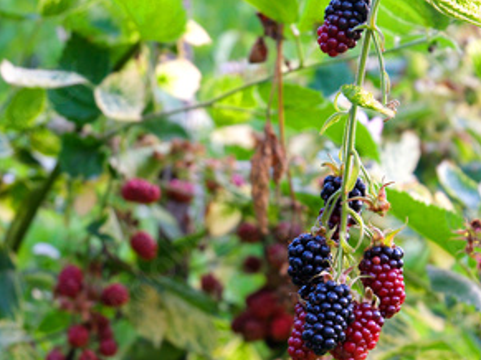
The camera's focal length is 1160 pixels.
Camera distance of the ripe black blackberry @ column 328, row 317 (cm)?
34.0

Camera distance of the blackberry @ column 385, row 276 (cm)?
35.6

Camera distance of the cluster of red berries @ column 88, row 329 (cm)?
57.6

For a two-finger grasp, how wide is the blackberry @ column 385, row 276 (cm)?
1.3

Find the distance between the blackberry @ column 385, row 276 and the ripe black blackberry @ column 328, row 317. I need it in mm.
28

